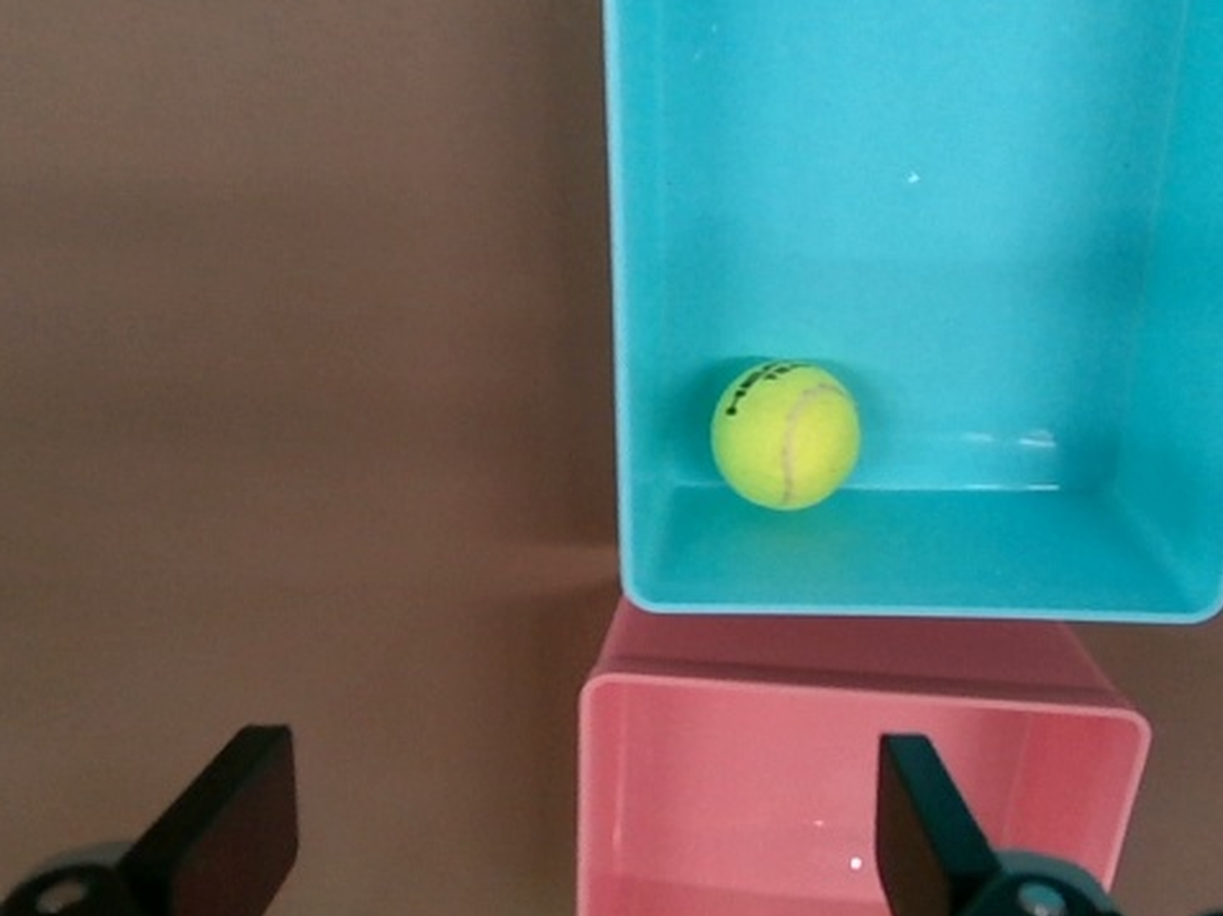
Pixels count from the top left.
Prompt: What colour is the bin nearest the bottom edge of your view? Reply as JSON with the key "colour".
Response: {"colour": "pink"}

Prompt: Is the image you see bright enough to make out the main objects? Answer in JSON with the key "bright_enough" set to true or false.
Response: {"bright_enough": true}

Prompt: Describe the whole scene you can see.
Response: You are looking down at a plain brown surface with two open plastic bins on it, a blue one above a pink one. A yellow-green tennis ball sits inside the blue bin, while no objects are visible inside the pink one. Two dark gripper fingers show at the bottom of the view.

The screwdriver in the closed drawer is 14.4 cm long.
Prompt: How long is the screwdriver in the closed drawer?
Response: The screwdriver in the closed drawer is 14.4 cm long.

Prompt: Before I do anything, I need to know how wide the ball located at (788,434) is. I need it in centimetres. Tell me briefly.
Response: The ball located at (788,434): about 6.5 cm.

